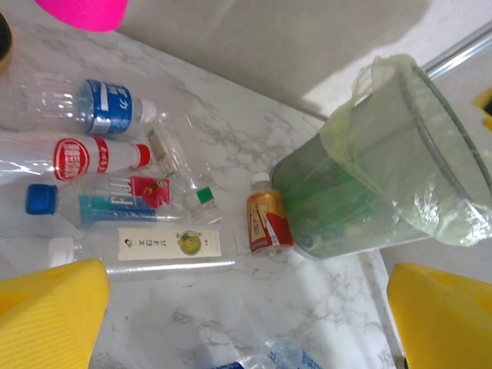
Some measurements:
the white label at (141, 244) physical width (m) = 0.03
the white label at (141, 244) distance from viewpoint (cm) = 31
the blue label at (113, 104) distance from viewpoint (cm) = 36
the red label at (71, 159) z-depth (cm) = 31
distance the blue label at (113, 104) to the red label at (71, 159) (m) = 0.09
